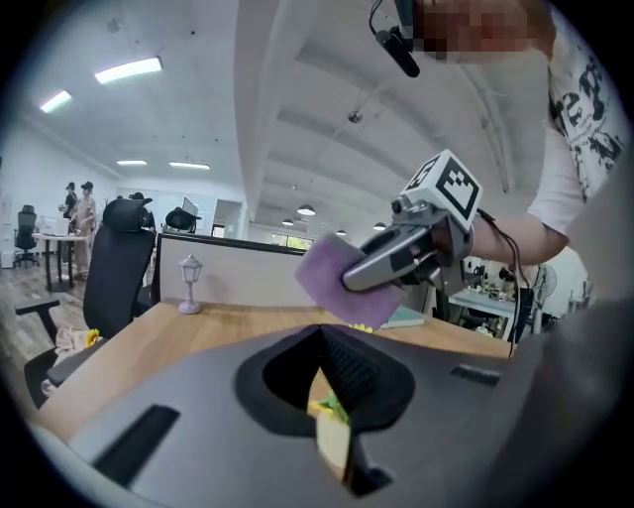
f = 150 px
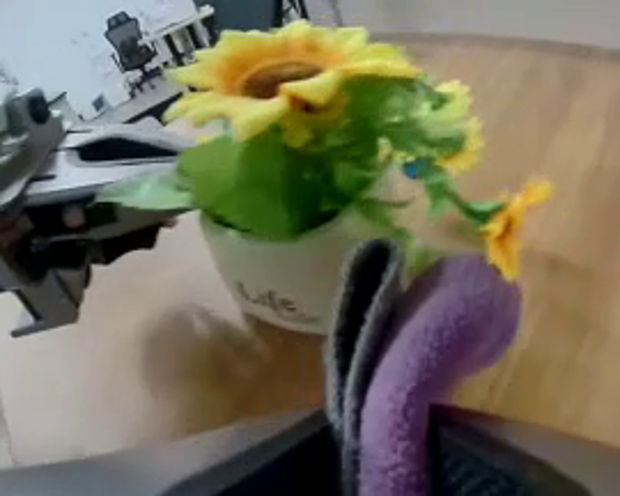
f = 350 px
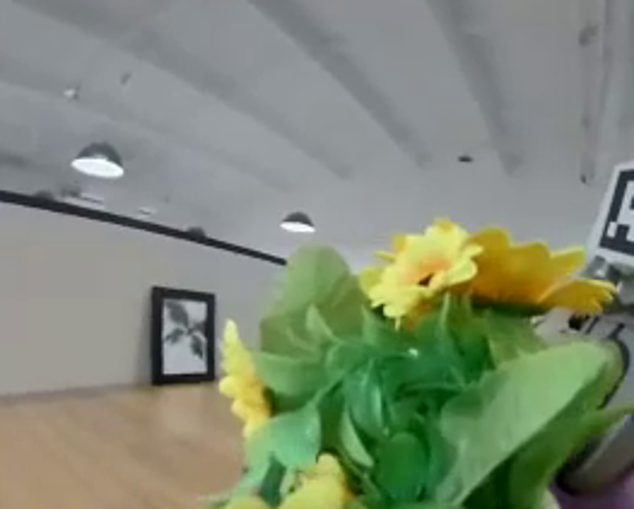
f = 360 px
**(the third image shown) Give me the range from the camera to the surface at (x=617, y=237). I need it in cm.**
16.3 cm

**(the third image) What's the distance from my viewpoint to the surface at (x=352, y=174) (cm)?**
659.5 cm

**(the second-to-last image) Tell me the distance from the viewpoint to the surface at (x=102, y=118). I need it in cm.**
441.4 cm

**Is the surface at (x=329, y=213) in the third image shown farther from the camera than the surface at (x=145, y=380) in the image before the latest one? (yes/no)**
yes

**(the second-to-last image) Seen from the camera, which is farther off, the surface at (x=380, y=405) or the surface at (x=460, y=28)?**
the surface at (x=460, y=28)

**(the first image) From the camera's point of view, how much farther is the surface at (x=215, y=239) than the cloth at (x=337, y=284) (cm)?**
37.1 cm

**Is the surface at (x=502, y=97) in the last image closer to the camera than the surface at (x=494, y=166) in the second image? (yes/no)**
no

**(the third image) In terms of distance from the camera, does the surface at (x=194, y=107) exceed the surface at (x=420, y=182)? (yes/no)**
no

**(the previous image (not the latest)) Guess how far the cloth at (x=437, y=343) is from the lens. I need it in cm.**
9.2 cm

